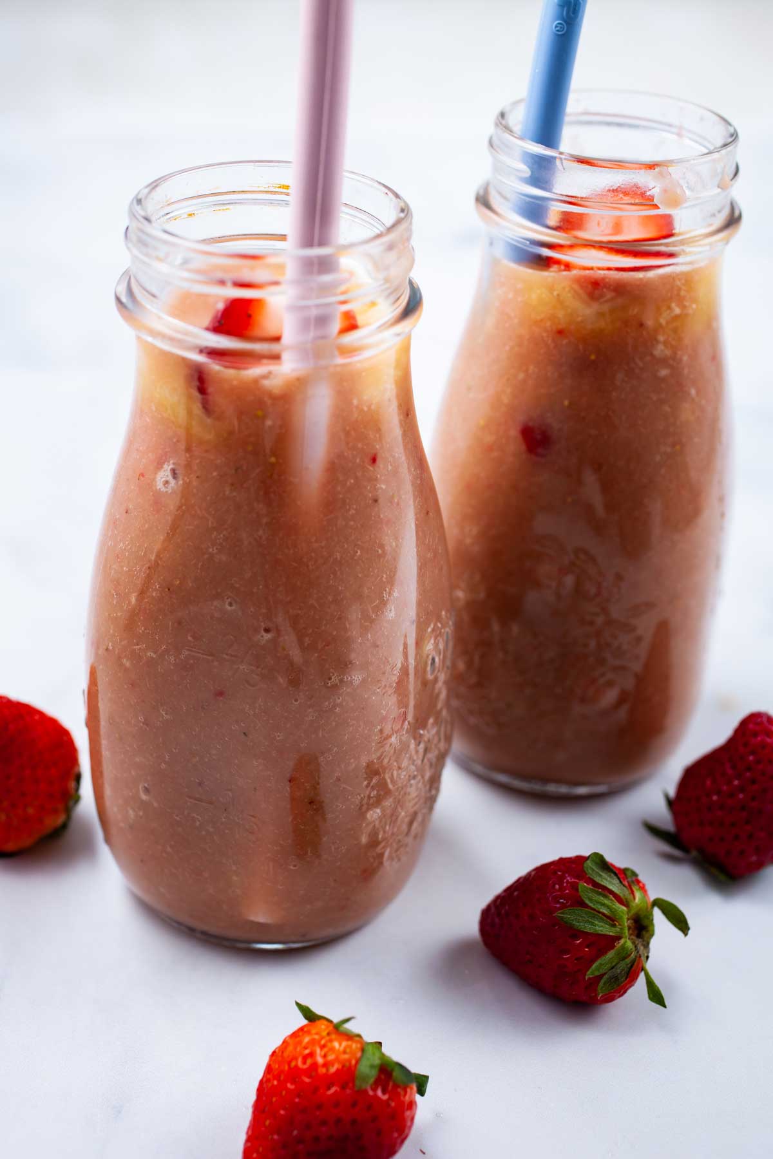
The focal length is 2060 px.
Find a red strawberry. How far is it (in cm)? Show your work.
Location: (577, 930)
Endpoints: (482, 921), (686, 932)
Span in pixels = √((686 − 482)² + (932 − 921)²) = 204 px
True span ≈ 3.8 cm
Depth = focal length × true span ÷ span in pixels = 2060 × 3.8 ÷ 204 = 38.4 cm
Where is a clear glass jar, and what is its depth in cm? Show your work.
Location: (267, 574)
Endpoints: (267, 162), (272, 944)
Span in pixels = √((272 − 267)² + (944 − 162)²) = 782 px
True span ≈ 13.6 cm
Depth = focal length × true span ÷ span in pixels = 2060 × 13.6 ÷ 782 = 35.8 cm
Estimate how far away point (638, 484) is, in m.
0.40
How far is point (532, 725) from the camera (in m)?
0.43
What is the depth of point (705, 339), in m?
0.40
